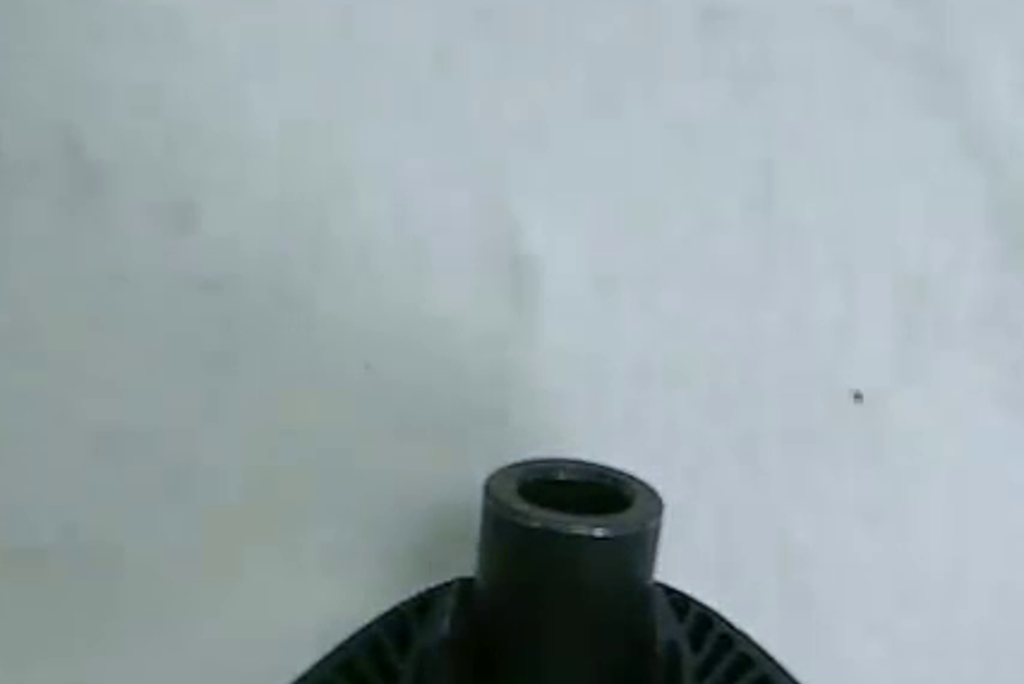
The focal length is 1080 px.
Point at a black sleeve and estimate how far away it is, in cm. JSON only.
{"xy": [571, 541], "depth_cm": 11.2}
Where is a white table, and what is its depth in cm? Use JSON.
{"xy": [970, 217], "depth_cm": 12.9}
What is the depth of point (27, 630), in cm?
14.0
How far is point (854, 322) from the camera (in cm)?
13.1
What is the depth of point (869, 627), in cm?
14.0
